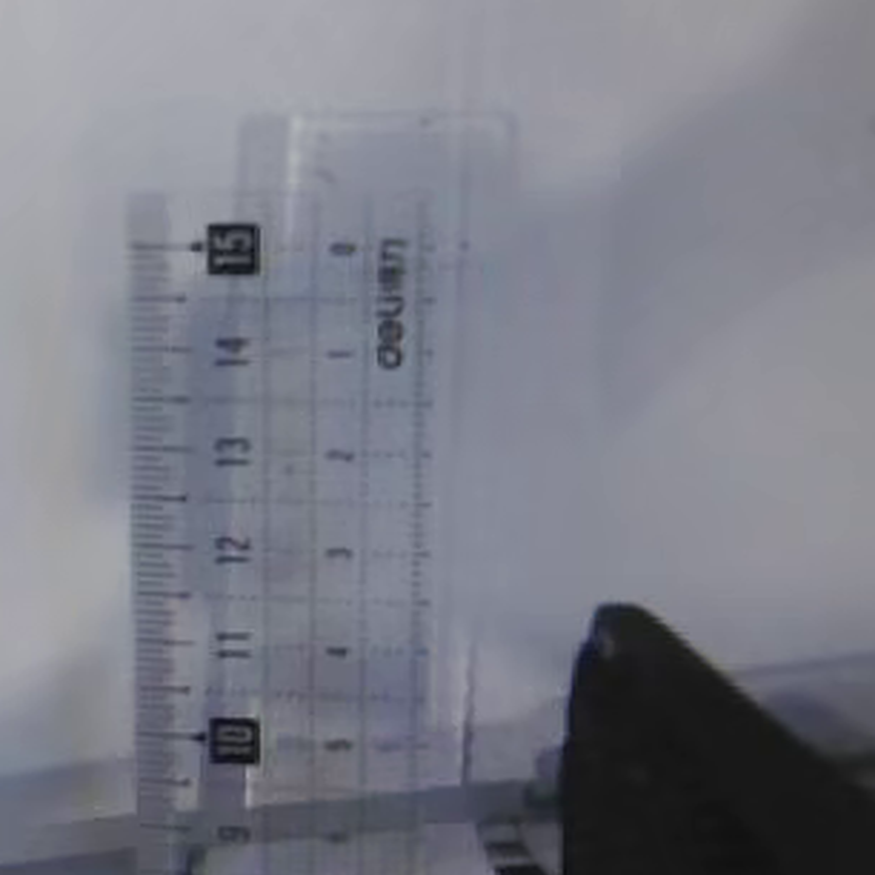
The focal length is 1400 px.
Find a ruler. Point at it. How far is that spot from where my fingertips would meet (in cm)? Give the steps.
Where the fingertips would meet: at (247, 651), depth ≈ 12.1 cm
Ruler: at (295, 310), depth ≈ 13.6 cm
Ahead = object depth - fingertip depth = 13.6 - 12.1 = 1.5 cm
Right of the fingertips ≈ 0.5 cm
Down from the fingertips ≈ -3.0 cm
Straight-line distance = √(ahead² + right² + down²) = √(1.5² + 0.5² + (-3.0)²) = 3.4 cm
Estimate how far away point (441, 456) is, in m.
0.15
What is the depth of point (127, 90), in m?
0.16
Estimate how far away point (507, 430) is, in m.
0.15
